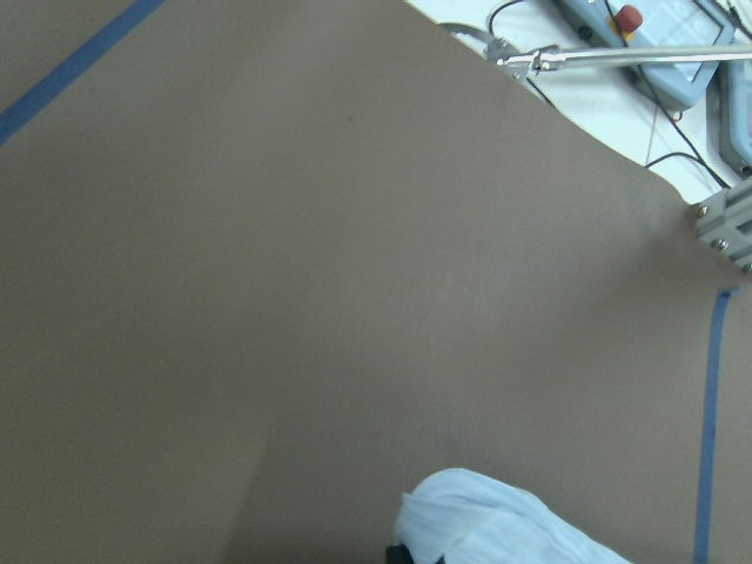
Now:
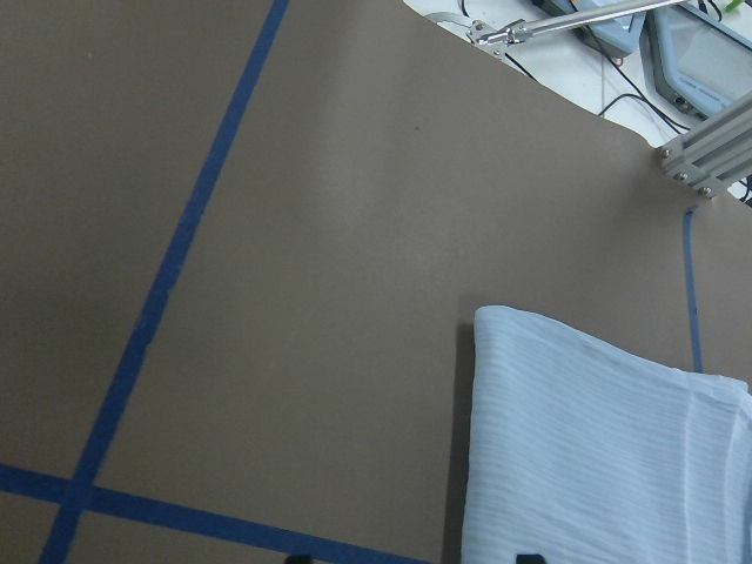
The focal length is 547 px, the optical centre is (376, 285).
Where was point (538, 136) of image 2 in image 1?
[524, 163]
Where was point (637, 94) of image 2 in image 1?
[693, 155]
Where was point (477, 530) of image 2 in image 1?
out of view
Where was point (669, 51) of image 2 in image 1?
[740, 112]
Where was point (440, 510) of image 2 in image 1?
out of view
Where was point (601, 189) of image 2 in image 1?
[601, 244]
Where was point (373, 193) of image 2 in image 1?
[249, 187]
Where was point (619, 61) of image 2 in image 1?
[677, 116]
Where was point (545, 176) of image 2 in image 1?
[522, 213]
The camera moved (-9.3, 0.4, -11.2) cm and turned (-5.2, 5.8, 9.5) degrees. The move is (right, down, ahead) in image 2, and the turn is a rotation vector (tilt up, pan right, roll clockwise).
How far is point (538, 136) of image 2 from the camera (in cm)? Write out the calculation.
Match in image 1: (524, 163)
Lens distortion: small
Corrected for the turn = (524, 163) rotated by (5.2, -5.8, -9.5) degrees = (443, 94)
Disparity in x = 443 - 538 = -95 px
Pixels from centre = 443 - 376 = 67 px
Depth = (focal length · move right - pixels from centre · move ahead) / disparity = (547 · (-9.3) - 67 · (-11.2)) / (-95) = (-5087.1 - (-750.4)) / (-95) = -4336.7 / (-95) = 45.6 cm
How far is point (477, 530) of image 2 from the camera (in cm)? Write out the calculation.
Match in image 1: out of view, so can't triangulate
Estimated depth ≈ 29.9 cm
